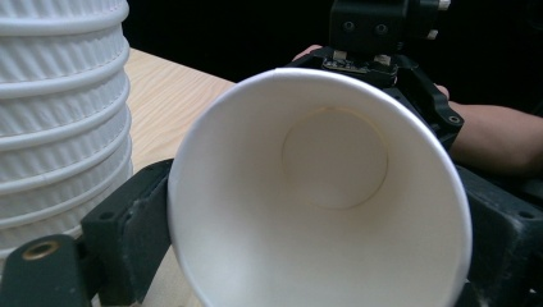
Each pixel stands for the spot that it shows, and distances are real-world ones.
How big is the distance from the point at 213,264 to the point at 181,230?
0.048ft

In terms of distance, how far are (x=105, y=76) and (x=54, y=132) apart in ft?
0.073

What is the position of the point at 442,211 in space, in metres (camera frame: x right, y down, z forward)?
(0.040, 0.014, 0.064)

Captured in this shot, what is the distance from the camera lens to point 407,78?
0.580 ft

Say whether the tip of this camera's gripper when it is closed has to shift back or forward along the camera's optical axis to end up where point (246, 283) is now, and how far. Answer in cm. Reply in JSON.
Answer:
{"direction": "back", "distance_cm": 2.8}

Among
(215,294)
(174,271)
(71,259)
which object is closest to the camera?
(71,259)

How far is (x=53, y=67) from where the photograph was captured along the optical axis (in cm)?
7.2

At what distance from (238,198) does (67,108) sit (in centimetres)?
5.8

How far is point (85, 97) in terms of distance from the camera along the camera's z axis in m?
0.084

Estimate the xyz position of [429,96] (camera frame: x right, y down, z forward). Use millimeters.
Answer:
(91, -32, 157)

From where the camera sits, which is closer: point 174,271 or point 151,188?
point 151,188

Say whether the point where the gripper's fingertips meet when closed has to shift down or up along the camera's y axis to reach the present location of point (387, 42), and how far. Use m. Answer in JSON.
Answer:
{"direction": "up", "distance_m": 0.073}

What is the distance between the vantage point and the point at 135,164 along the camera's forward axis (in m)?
0.289

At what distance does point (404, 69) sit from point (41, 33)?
18.3cm

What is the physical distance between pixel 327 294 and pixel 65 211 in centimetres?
9.4

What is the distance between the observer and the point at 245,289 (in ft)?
0.271

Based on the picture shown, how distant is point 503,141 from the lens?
1.069 feet

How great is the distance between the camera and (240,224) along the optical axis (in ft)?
0.302

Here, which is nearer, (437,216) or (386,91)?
(437,216)

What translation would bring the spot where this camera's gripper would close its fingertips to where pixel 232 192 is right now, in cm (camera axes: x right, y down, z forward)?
(-2.3, 0.6, -2.2)

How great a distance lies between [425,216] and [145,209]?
0.228 ft

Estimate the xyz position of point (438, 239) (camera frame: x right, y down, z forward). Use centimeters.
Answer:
(4.0, 2.1, 6.6)

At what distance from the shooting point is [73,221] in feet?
0.335

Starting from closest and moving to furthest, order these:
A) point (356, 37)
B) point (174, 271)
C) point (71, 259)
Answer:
point (71, 259), point (356, 37), point (174, 271)

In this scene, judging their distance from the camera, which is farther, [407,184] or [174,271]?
[174,271]

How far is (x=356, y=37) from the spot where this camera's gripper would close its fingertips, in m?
0.106

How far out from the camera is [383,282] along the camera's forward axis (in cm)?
7.9
